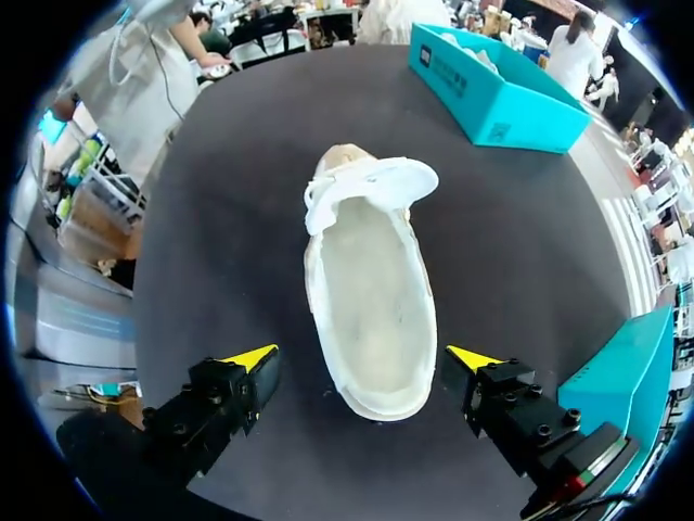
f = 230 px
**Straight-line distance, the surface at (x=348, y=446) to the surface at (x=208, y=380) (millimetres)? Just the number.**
213

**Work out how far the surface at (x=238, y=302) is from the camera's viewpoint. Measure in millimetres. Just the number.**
248

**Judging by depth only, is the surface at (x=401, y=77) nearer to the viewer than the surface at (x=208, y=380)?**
No

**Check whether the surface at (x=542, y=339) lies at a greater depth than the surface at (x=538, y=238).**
No

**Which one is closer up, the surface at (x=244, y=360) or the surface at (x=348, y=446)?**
surface at (x=244, y=360)

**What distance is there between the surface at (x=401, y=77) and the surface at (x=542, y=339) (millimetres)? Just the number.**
587

